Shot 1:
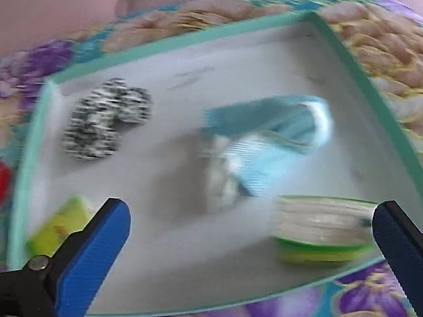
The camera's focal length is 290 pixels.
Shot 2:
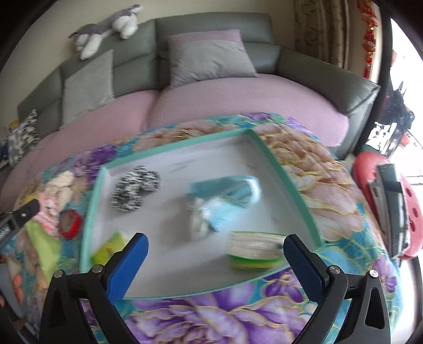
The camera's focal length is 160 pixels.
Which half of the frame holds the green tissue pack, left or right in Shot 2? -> left
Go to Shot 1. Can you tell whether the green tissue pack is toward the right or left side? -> left
